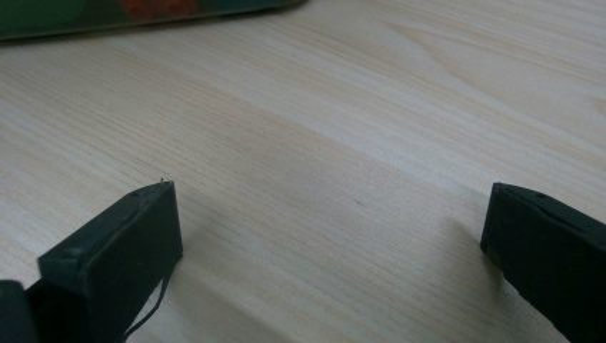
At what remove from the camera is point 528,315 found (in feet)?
0.29

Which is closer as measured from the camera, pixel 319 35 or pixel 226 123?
pixel 226 123

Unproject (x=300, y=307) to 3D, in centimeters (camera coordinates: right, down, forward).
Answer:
(0.0, 3.9, 8.9)

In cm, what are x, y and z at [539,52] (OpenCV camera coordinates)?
(10.4, -5.2, 13.5)

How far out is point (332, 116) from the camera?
0.394 ft

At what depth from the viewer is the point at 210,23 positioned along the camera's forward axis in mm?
145

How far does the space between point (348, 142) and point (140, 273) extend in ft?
0.26

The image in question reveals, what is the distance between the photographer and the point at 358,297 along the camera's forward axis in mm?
91

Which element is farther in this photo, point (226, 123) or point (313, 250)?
point (226, 123)

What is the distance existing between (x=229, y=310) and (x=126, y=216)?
1.71 inches

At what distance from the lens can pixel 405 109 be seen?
0.12 m

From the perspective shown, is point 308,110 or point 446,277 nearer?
point 446,277

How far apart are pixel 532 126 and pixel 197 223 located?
0.13 meters

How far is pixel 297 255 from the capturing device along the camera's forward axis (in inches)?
3.79

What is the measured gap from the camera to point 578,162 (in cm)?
11.0

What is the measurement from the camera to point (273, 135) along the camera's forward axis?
0.382ft

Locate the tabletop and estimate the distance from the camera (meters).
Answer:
[370,129], 0.117 meters

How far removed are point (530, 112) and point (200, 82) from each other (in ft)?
0.43
